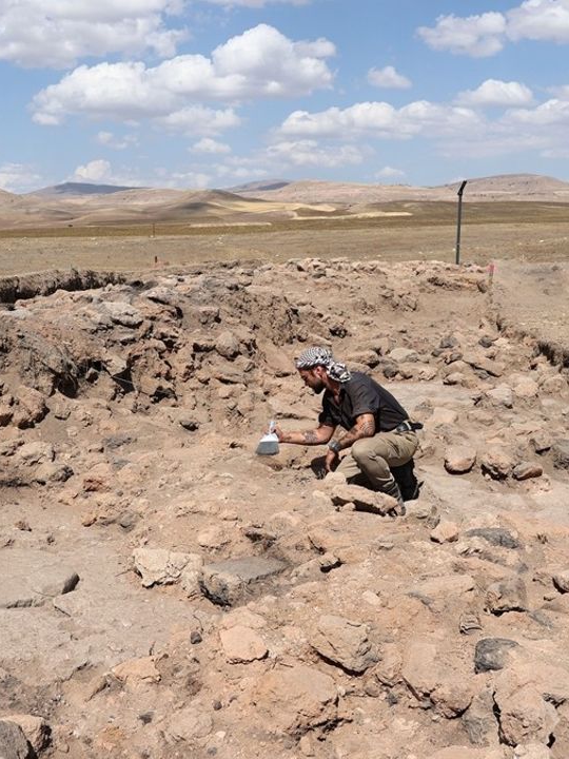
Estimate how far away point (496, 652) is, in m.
3.660
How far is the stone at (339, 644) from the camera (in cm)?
370.9
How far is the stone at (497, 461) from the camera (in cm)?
678.9
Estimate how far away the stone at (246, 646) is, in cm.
376.8
